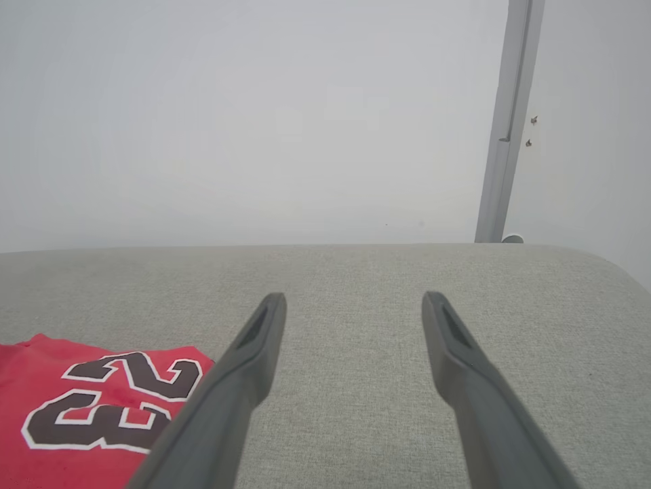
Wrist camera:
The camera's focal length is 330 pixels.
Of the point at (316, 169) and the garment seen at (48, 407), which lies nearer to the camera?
the garment seen at (48, 407)
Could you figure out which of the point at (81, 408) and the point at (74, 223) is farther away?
the point at (74, 223)
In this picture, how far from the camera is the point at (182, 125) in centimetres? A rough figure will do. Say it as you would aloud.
fifty-nine centimetres
